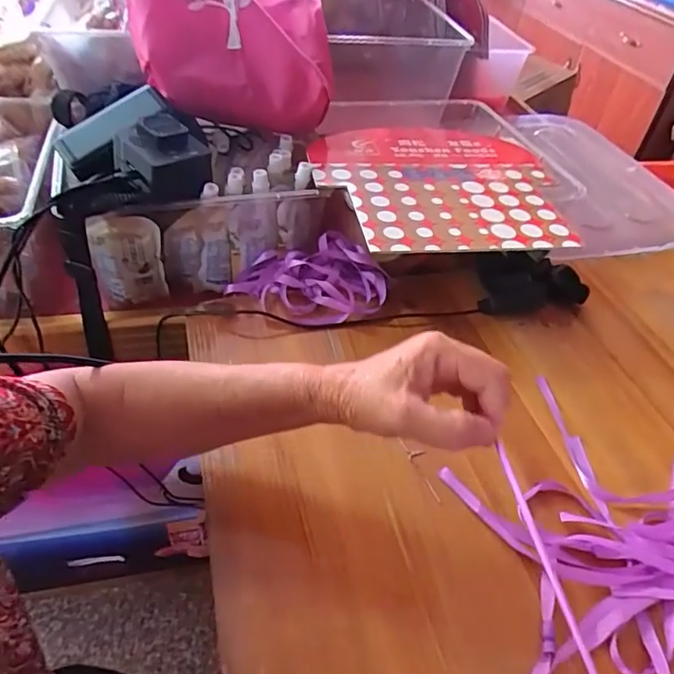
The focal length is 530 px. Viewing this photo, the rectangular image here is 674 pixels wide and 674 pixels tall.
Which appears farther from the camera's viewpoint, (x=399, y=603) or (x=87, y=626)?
(x=87, y=626)

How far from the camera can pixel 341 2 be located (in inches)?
40.19

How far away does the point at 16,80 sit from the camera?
75.7cm

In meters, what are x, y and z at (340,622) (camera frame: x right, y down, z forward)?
(0.002, 0.197, 0.370)

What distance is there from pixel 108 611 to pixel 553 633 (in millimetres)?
960

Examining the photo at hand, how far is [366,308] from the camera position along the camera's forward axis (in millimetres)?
588

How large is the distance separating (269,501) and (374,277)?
0.279 metres

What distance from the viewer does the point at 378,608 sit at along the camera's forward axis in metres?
0.377

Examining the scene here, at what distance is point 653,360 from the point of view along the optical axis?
0.571 metres

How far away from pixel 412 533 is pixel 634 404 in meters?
0.274

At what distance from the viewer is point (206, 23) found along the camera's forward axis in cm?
66.5

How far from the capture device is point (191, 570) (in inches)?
41.93

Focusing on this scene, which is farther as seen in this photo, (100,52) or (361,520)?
(100,52)

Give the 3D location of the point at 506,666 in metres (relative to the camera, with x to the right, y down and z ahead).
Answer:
(0.110, 0.215, 0.348)

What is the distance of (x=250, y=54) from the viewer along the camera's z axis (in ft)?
2.107

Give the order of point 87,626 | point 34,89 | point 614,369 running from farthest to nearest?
point 87,626 > point 34,89 > point 614,369

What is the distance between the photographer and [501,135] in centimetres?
74.9

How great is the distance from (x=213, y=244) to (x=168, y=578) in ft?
2.511

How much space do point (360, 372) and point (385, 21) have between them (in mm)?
961

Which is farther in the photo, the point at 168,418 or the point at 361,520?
the point at 361,520

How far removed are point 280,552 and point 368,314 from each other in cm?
26.8

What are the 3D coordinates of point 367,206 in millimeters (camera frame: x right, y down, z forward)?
(33, -138, 568)

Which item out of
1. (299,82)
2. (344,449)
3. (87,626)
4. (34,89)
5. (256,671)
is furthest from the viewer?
(87,626)
